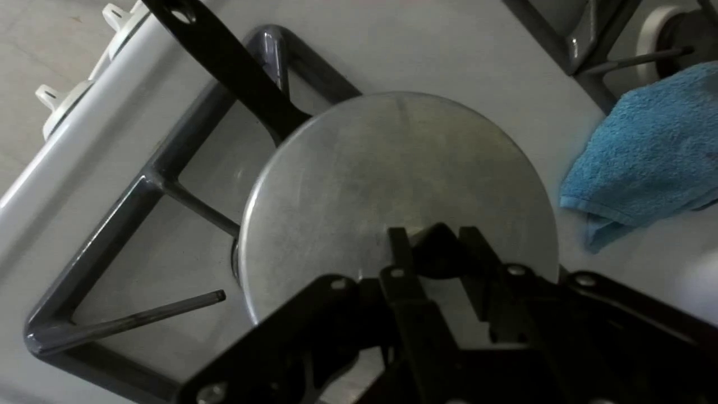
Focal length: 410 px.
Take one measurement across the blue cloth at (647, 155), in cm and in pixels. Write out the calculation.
Real size ~ 12.8 cm
Opposite edges: (622, 95), (672, 215)
Size in the image = sqrt((672 - 622)**2 + (215 - 95)**2) = 130 px
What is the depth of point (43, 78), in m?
1.00
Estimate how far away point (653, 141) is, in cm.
35.1
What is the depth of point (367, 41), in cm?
30.7
